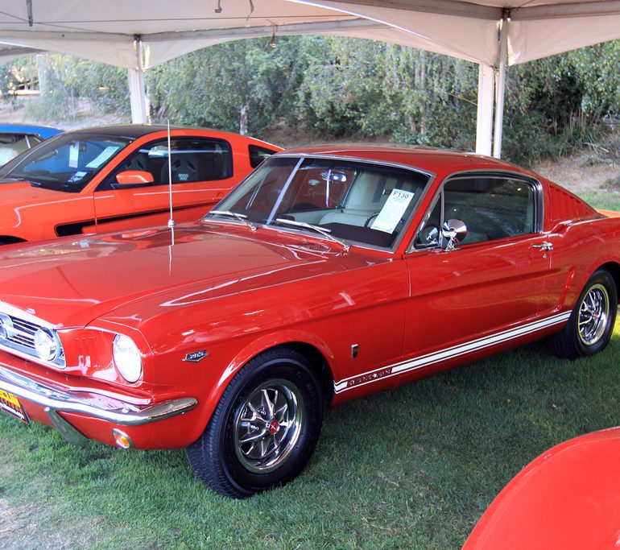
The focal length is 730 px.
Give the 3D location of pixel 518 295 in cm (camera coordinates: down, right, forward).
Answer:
(13, 133, 467)

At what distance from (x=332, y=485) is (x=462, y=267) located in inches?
58.2

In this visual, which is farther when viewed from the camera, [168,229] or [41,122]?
[41,122]

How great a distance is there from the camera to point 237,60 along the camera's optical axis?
2184 centimetres

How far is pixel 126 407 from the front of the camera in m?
3.04

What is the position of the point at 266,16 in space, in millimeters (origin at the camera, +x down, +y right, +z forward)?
(-3516, -597, 9938)

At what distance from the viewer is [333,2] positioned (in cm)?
696

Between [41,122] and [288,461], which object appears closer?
[288,461]

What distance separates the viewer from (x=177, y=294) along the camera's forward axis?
3.31m

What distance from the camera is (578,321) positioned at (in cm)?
542

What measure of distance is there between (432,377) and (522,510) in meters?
3.13

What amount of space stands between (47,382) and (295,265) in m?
1.33

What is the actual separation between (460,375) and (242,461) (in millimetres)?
2238

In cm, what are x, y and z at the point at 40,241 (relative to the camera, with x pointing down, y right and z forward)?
(-20, -166, 451)

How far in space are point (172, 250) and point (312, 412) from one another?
1219 millimetres

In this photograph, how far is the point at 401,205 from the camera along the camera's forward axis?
14.1ft

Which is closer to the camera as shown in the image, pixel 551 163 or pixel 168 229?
pixel 168 229

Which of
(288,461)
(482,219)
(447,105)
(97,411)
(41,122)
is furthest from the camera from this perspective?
(41,122)

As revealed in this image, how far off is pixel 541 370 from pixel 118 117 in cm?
2306

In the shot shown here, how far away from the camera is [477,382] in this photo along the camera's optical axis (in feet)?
16.7

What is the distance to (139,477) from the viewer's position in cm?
370

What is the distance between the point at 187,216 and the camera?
276 inches

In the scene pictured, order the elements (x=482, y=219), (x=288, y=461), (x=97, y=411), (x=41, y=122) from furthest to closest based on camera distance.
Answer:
1. (x=41, y=122)
2. (x=482, y=219)
3. (x=288, y=461)
4. (x=97, y=411)
